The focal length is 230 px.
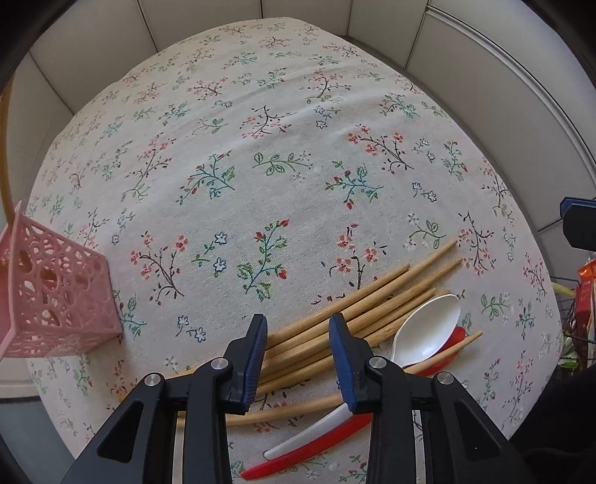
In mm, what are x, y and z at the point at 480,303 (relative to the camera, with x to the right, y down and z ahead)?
(148, 34, 142)

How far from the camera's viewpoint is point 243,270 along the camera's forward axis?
0.479 ft

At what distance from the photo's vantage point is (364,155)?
17.0 centimetres

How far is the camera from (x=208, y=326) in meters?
0.137

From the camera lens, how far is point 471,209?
0.162m

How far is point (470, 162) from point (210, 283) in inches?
10.49

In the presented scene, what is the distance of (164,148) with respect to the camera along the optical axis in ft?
0.581

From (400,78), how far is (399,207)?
0.217 m

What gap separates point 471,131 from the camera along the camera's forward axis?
514 mm

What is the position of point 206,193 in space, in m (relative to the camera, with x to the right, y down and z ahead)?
(-0.070, -0.052, 0.159)

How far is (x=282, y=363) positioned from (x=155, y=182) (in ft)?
0.588

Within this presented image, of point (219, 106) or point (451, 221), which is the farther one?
point (219, 106)

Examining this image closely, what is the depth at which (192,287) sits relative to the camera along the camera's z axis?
5.60 inches

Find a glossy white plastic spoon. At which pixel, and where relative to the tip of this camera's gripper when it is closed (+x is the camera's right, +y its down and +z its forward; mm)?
(428, 332), offset (81, 9, -9)

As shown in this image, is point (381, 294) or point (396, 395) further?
point (381, 294)

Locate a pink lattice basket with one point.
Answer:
(56, 298)

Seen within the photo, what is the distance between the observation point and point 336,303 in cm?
14.0

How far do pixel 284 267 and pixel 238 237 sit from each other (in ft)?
0.122

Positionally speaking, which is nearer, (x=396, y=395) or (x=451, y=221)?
(x=396, y=395)
